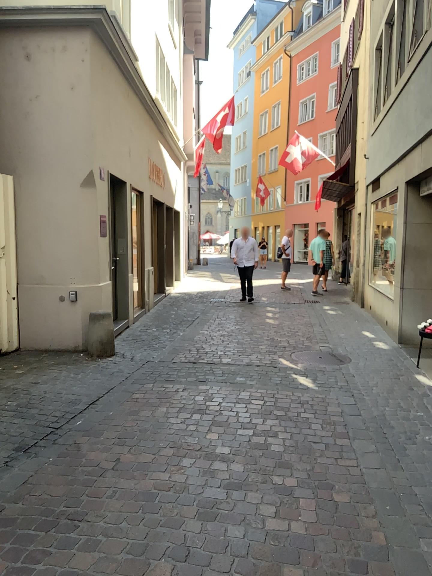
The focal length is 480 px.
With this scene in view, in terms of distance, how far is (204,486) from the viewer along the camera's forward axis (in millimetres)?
2754

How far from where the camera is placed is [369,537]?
233cm

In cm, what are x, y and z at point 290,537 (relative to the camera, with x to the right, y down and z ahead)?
(35, 120, 230)

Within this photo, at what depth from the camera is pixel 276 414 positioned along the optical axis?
3953 millimetres

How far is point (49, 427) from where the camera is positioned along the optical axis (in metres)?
3.63

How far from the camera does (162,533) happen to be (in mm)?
2305

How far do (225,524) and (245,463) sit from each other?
68 cm

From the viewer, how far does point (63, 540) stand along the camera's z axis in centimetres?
226

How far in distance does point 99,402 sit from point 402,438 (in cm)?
246

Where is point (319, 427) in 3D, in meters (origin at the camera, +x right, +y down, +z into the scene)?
(0.78, 1.08, 3.68)

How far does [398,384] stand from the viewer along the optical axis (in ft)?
15.7

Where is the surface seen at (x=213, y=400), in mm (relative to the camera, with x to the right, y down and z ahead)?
(-28, 1008, 4266)

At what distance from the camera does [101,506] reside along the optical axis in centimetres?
254

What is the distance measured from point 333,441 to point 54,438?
1983 mm

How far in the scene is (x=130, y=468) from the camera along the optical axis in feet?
9.73
